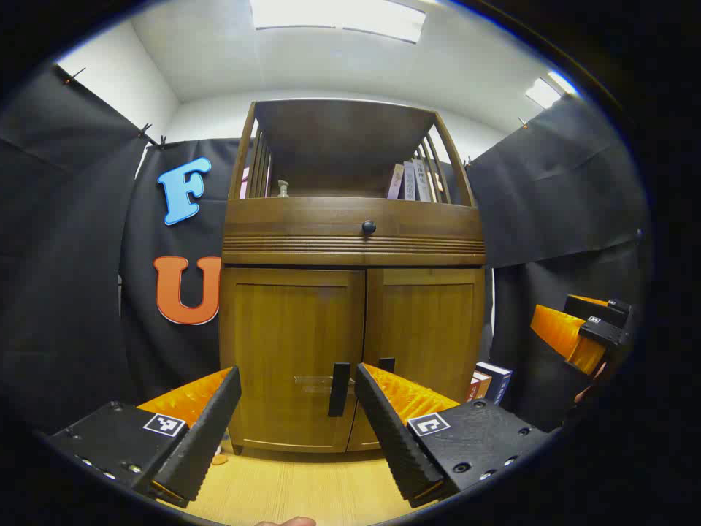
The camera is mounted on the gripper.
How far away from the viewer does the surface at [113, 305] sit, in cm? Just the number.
49.6
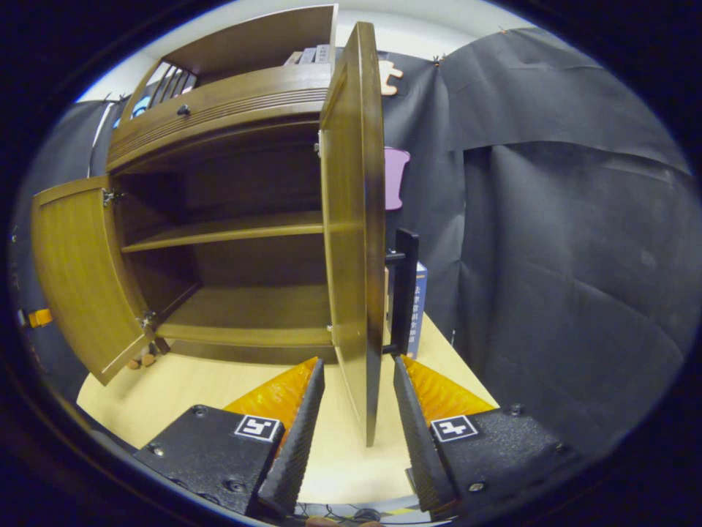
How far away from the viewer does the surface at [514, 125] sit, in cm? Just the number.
40.9
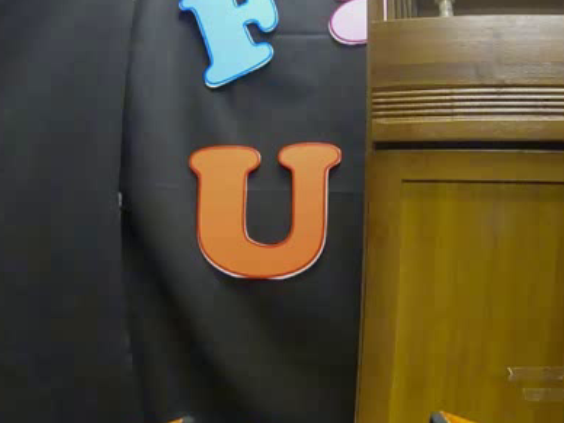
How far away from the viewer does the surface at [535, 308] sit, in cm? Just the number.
38.0
